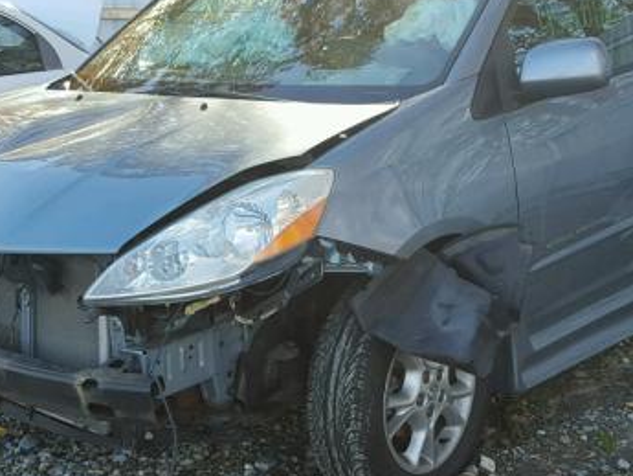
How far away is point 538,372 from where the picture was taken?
11.3ft

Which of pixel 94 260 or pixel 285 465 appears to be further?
pixel 285 465

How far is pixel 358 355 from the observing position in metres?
2.97

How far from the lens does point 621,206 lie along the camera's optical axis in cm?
373

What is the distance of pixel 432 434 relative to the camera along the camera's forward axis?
3.28 meters

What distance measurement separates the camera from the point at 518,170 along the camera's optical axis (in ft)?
10.8

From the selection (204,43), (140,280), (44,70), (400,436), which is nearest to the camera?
(140,280)

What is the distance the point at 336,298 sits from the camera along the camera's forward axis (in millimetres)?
3062

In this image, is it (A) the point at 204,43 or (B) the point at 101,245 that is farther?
(A) the point at 204,43

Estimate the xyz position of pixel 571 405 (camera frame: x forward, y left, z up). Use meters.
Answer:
(4.00, -0.98, -0.64)

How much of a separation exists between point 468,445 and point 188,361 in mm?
1079

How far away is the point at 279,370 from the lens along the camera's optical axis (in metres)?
3.00

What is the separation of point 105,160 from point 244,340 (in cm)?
68

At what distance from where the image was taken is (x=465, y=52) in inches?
129

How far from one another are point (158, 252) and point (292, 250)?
35cm

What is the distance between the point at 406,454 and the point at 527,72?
1238 mm

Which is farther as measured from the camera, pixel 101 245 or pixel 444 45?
pixel 444 45

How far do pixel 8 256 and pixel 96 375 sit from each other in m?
0.50

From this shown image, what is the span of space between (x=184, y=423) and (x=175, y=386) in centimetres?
15

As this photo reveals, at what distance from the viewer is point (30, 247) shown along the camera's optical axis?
2.88 meters

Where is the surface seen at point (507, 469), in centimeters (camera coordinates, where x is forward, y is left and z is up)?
(354, -65, -78)

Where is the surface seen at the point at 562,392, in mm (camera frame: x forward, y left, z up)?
(4119, -972, -609)

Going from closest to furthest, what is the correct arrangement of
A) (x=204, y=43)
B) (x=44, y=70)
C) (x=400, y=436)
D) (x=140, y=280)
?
(x=140, y=280) < (x=400, y=436) < (x=204, y=43) < (x=44, y=70)
